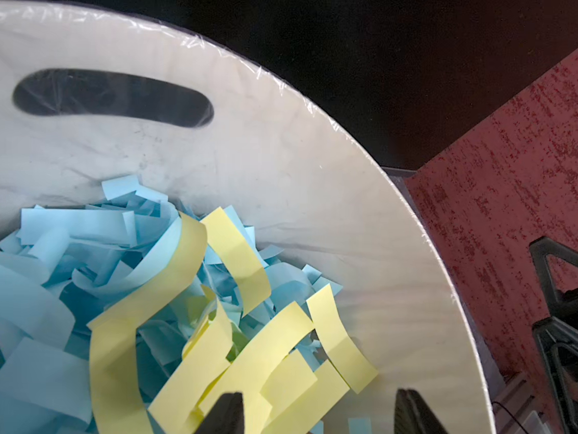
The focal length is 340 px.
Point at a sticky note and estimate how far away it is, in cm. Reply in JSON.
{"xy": [359, 373], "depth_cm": 21.8}
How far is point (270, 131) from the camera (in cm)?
21.0
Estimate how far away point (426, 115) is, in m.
0.375
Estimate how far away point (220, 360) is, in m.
0.158
